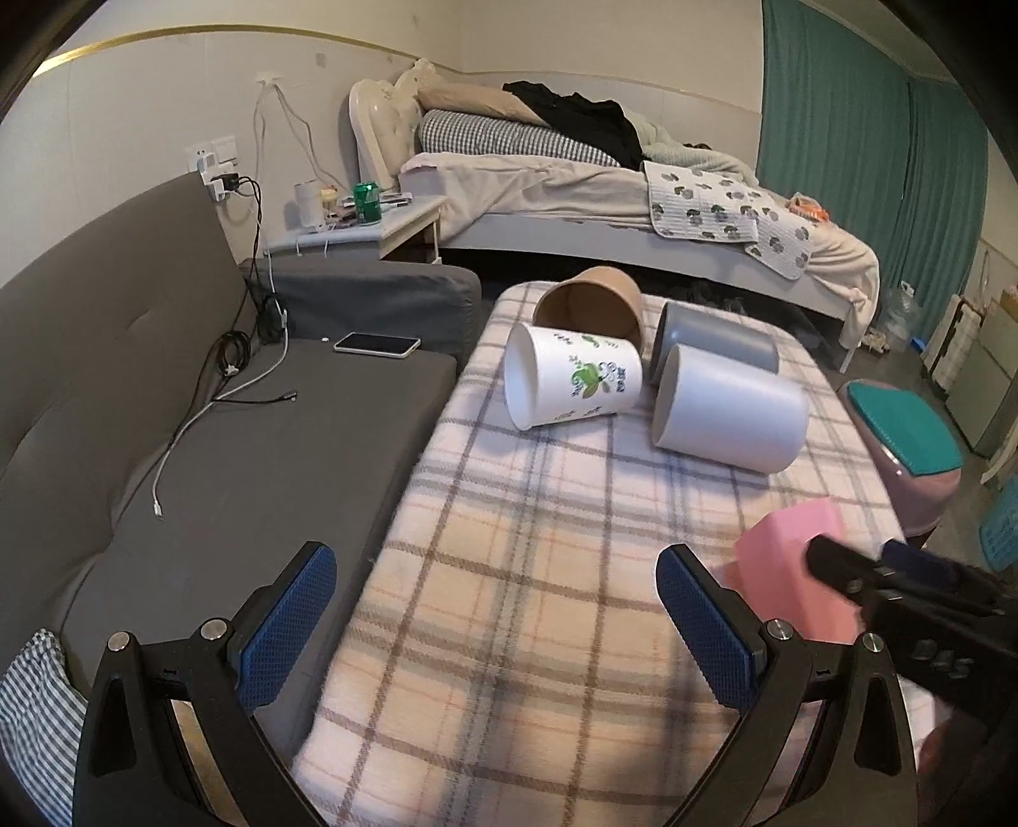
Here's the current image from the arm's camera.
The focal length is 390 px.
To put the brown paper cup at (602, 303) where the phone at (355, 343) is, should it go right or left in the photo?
Left

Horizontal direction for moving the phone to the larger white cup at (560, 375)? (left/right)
Right

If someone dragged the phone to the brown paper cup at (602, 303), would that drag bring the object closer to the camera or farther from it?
Closer

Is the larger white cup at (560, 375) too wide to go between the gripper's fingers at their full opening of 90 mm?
No

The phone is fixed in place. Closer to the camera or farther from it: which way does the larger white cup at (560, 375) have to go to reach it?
Farther

